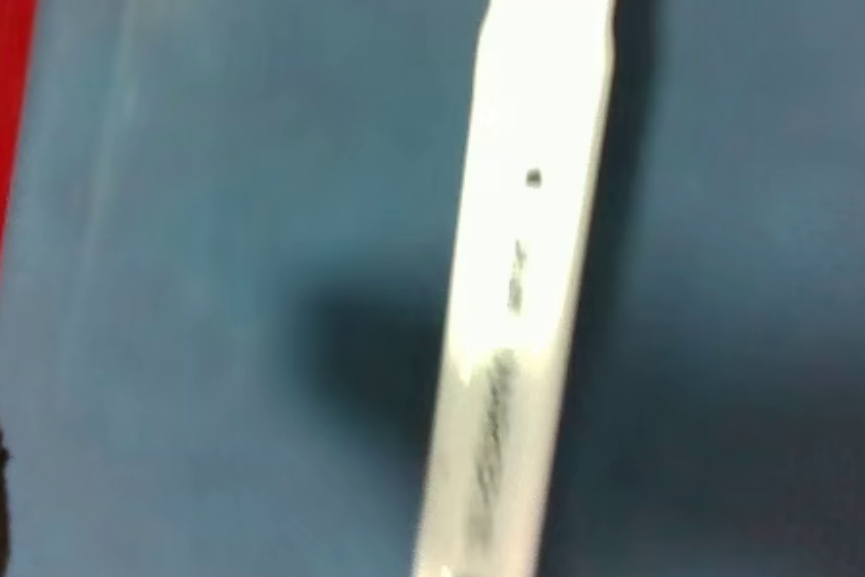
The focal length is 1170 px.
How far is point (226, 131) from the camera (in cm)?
16.0
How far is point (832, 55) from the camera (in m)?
0.146
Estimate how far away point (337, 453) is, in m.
0.173
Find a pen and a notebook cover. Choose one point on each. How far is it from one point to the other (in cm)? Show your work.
Pen: pixel (541, 201), depth ≈ 14.1 cm
Notebook cover: pixel (253, 84), depth ≈ 15.8 cm
Offset across the image ≈ 4.0 cm
Depth offset = 15.8 - 14.1 = 1.7 cm
Total distance = √(offset across the image² + depth offset²) = √(4.0² + 1.7²) = 4.3 cm
